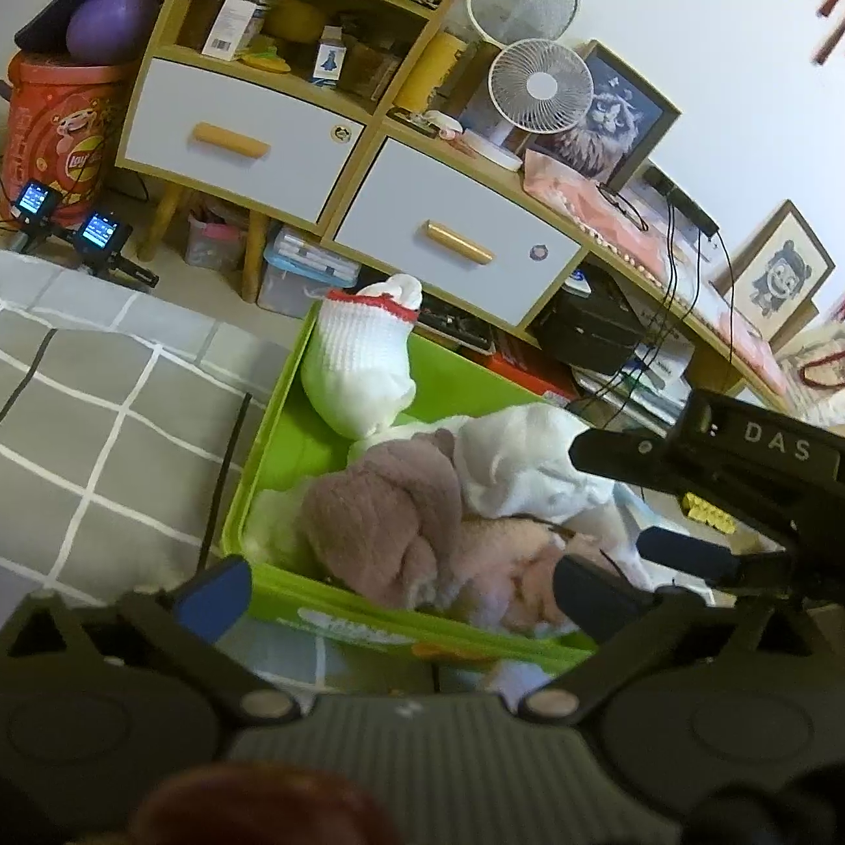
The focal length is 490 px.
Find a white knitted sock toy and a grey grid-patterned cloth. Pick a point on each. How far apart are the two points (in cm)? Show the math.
White knitted sock toy: pixel (357, 379), depth ≈ 28.1 cm
Grey grid-patterned cloth: pixel (86, 500), depth ≈ 20.8 cm
Difference in the image plane ≈ 15.1 cm
Depth difference = 28.1 − 20.8 = 7.3 cm
Total distance = √(difference in the image plane² + depth difference²) = √(15.1² + 7.3²) = 16.8 cm
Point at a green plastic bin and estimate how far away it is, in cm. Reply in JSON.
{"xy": [295, 444], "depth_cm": 30.6}
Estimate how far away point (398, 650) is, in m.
0.241
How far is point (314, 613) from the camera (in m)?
0.212
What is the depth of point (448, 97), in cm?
72.8
